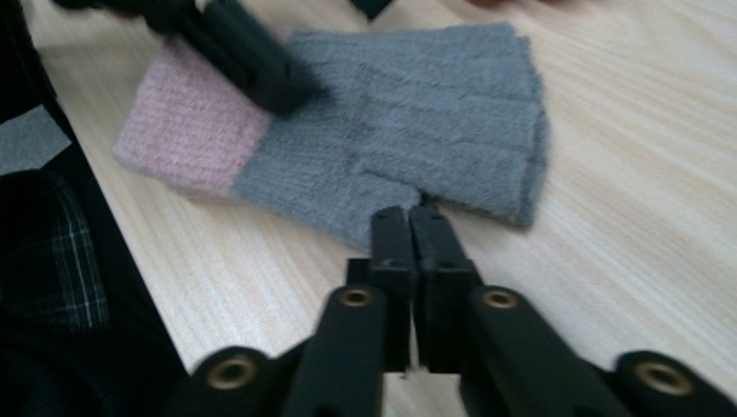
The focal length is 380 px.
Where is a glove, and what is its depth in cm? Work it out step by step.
Pixel: (418, 112)
Edge pixels: (115, 147), (547, 132)
Size in pixels = sqrt((547 - 115)**2 + (147 - 132)**2) = 432 px
Actual size ~ 17.0 cm
Depth = focal length * actual size / size in pixels = 380 * 17.0 / 432 = 15.0 cm
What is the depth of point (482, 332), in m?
0.063
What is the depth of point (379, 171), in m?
0.135
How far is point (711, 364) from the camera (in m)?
0.112
